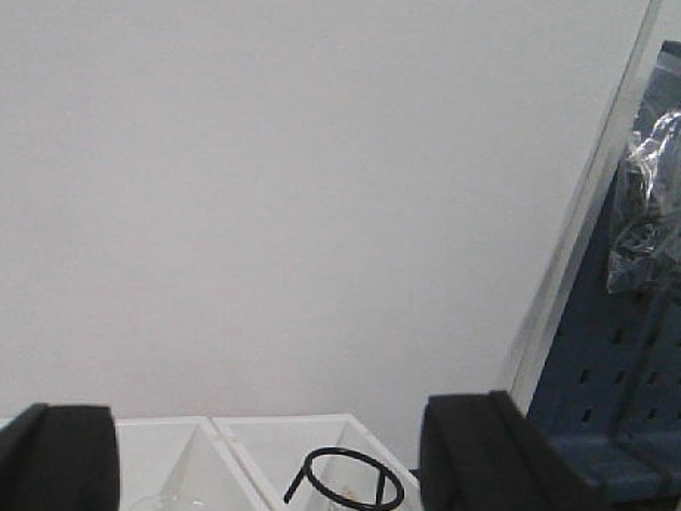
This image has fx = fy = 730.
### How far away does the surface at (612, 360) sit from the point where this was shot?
96.5 cm

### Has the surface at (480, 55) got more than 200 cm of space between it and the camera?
no

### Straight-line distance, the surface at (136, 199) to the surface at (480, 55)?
36.3 cm

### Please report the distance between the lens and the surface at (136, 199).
59.2 cm

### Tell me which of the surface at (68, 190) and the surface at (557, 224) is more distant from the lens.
the surface at (557, 224)

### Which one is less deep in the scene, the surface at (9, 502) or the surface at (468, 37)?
the surface at (9, 502)

